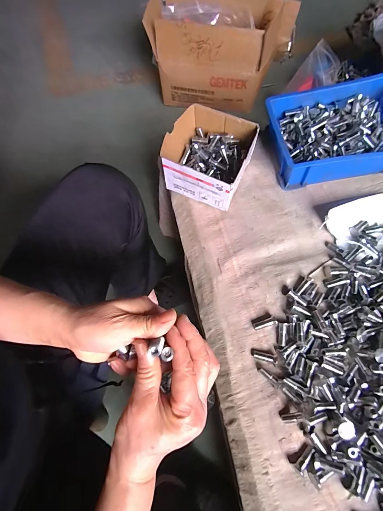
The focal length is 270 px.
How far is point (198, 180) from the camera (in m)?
0.455
